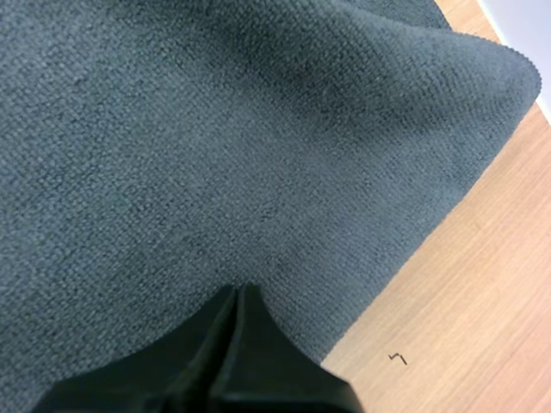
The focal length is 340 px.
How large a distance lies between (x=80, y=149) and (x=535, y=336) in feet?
0.698

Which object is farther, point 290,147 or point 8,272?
point 290,147

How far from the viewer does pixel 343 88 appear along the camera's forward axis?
4.83 inches

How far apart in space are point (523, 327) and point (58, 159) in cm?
20.8

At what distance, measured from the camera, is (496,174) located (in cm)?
16.3

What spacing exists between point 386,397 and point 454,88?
0.128 meters

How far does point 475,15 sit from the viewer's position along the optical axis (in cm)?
16.8

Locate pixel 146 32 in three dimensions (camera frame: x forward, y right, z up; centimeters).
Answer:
(11.2, -4.5, 6.0)

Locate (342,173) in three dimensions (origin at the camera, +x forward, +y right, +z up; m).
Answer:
(0.128, 0.024, 0.014)

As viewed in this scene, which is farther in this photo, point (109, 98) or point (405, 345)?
point (405, 345)

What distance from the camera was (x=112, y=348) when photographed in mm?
102

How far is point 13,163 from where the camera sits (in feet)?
0.324

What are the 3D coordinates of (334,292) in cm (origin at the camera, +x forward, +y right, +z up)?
(12.3, 2.0, -3.0)

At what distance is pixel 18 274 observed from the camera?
9.7cm

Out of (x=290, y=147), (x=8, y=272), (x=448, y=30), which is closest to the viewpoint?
(x=8, y=272)

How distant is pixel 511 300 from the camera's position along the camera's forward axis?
0.159 m

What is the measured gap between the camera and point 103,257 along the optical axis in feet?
0.340

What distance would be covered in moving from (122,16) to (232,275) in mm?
95

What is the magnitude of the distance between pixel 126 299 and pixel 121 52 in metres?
0.081

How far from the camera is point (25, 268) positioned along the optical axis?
9.7 centimetres

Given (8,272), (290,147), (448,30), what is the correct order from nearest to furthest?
(8,272) < (290,147) < (448,30)

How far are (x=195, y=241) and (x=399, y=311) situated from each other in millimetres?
91

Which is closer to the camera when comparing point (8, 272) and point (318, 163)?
point (8, 272)
